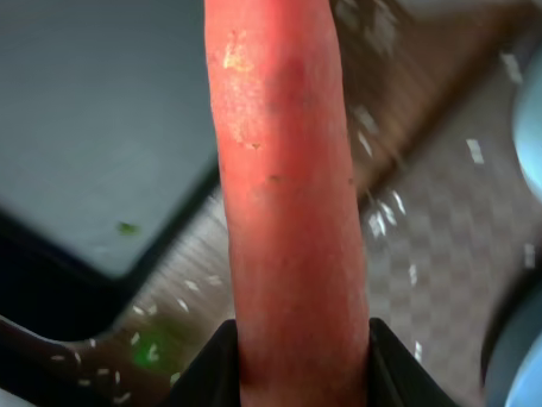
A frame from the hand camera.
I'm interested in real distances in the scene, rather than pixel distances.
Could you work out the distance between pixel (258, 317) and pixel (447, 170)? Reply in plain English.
That's roughly 16.7 cm.

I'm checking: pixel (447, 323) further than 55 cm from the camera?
Nope.

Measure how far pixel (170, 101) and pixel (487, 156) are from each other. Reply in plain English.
approx 16.9 cm

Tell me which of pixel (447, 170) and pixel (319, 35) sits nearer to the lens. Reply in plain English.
Looks like pixel (319, 35).

